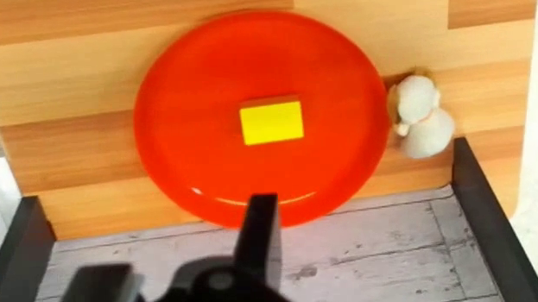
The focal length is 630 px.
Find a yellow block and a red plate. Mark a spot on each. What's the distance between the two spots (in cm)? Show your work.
Yellow block: at (272, 124), depth: about 44.7 cm
Red plate: at (256, 55), depth: about 44.8 cm
Offset in the image plane: about 5.0 cm
Depth offset = 44.8 - 44.7 = 0.1 cm
Distance = sqrt(offset in the image plane^2 + depth offset^2) = sqrt(5.0^2 + 0.1^2) = 5.0 cm
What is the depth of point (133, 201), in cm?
50.6
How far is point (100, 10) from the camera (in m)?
0.423
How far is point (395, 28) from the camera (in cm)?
45.5
